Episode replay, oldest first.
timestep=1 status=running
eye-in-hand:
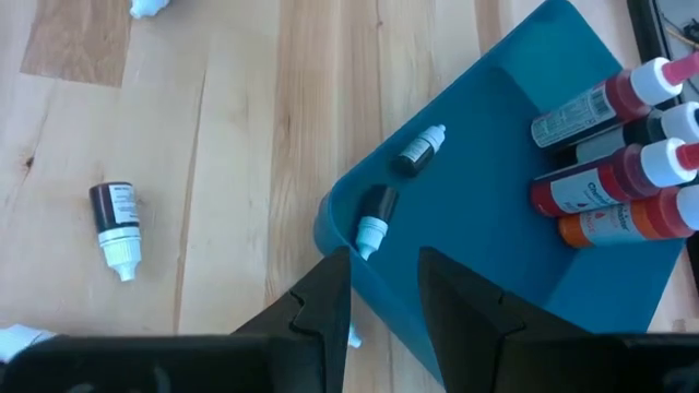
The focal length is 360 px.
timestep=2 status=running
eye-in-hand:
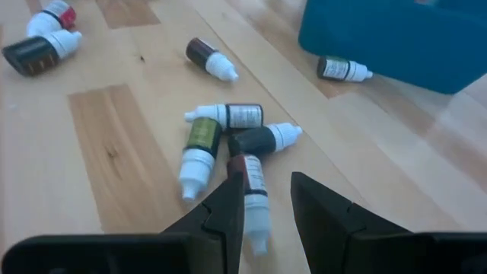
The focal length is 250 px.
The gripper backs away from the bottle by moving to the right.
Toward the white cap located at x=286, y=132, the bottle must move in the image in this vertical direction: down.
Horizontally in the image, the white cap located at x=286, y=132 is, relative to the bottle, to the right.
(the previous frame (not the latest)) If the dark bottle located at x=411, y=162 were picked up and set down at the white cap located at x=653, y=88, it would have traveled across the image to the right.
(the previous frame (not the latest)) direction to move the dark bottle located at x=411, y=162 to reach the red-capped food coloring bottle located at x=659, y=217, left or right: right
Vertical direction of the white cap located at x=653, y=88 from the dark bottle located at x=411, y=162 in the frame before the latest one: up
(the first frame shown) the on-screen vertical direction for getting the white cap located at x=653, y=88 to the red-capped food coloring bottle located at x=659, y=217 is down
